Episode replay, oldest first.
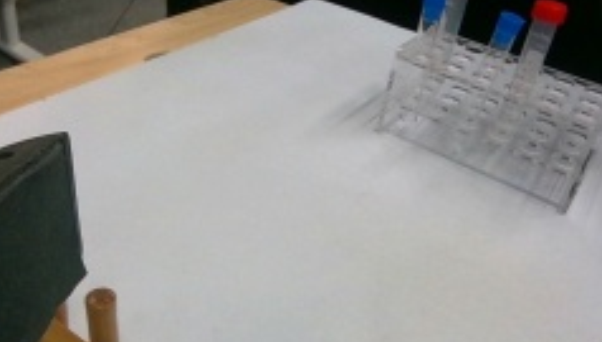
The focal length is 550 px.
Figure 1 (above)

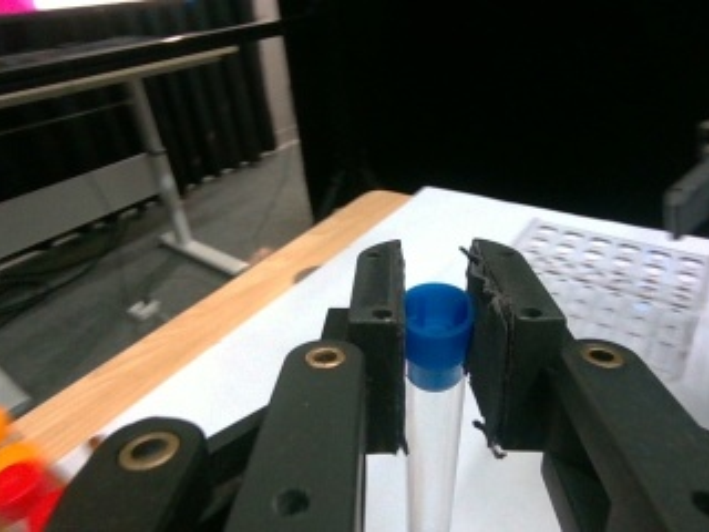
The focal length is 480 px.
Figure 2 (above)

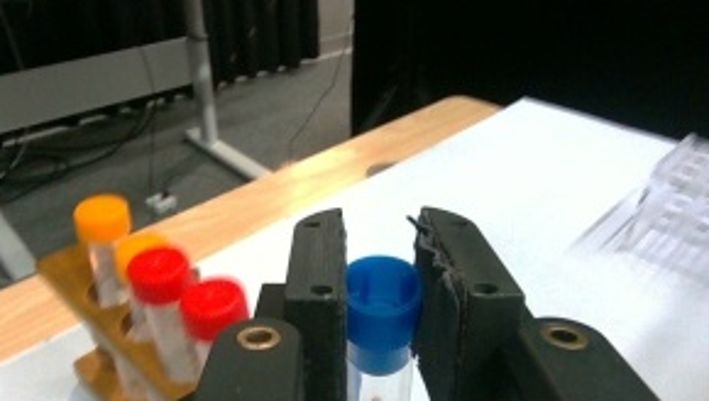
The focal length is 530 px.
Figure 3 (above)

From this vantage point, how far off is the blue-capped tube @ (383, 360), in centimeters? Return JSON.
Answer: {"value_cm": 9.1}
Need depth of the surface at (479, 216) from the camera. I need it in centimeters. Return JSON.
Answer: {"value_cm": 45.7}
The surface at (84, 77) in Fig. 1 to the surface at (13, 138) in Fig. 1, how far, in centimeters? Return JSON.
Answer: {"value_cm": 13.9}
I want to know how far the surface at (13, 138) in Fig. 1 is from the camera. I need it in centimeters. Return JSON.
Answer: {"value_cm": 37.0}
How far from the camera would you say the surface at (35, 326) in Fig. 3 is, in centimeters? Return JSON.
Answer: {"value_cm": 34.6}
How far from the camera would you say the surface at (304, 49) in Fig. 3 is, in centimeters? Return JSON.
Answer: {"value_cm": 267.9}
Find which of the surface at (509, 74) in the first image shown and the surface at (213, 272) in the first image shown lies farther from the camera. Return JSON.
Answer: {"value": "surface at (509, 74) in the first image shown"}
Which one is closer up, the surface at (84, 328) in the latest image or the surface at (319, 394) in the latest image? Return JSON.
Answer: {"value": "surface at (319, 394) in the latest image"}
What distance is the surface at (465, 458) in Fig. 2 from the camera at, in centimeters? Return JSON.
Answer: {"value_cm": 32.5}
